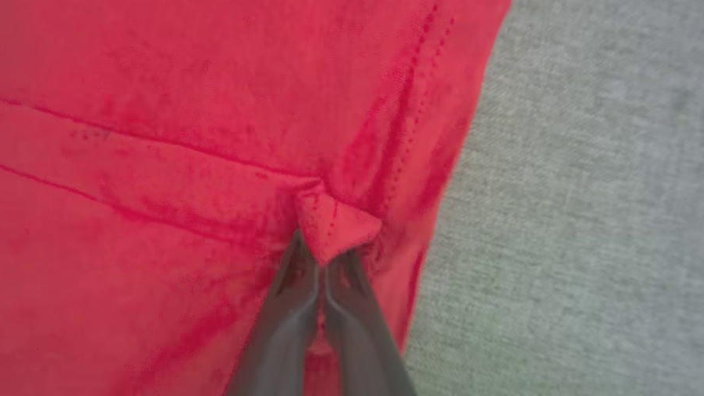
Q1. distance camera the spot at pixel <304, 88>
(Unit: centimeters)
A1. 9.5

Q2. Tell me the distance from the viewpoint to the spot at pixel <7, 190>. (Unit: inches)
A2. 3.8

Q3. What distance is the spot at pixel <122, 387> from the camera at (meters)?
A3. 0.097

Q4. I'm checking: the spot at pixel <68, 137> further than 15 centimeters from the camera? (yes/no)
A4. No.

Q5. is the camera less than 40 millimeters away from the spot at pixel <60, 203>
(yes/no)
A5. No.

